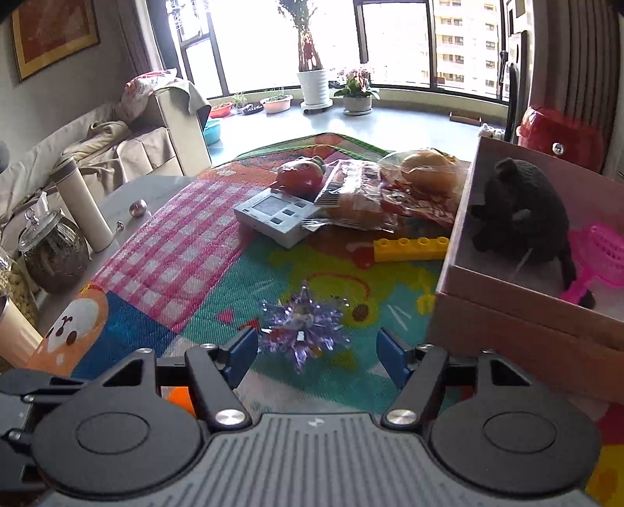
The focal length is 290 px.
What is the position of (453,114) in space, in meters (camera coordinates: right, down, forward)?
(1.226, -1.348, 2.160)

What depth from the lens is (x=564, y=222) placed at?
15.9 cm

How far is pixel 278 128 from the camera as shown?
229.2 cm

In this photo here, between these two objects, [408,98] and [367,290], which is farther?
[408,98]

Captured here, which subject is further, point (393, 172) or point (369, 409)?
point (393, 172)

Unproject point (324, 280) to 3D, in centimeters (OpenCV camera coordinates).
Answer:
(0.5, 1.2, 21.7)

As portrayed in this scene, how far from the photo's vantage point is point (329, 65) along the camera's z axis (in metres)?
2.43

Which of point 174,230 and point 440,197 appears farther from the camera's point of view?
point 174,230

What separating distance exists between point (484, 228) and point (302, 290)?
14.8 centimetres

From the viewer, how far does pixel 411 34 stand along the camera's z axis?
196.1 centimetres

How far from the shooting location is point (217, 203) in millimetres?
317

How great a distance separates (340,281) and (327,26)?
3.12m

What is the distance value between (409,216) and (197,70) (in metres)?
4.40

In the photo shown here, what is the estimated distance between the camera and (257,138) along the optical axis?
86.52 inches

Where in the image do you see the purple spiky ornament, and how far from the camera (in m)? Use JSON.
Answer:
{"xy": [302, 326], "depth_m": 0.187}

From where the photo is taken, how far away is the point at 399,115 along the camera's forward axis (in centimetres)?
222.5

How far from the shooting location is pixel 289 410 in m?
0.15

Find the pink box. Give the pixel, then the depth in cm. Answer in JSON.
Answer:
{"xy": [519, 328], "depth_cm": 11.7}

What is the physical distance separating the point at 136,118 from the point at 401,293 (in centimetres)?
175.2
